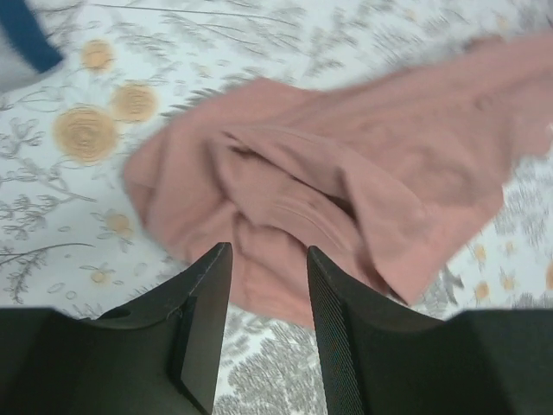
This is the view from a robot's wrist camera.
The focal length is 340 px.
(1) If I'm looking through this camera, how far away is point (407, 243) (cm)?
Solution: 29cm
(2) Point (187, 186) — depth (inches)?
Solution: 9in
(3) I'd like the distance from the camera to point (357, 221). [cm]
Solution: 25cm
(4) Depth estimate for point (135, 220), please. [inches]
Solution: 10in
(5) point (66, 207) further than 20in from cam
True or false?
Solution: False
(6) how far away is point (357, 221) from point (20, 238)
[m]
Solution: 0.24m
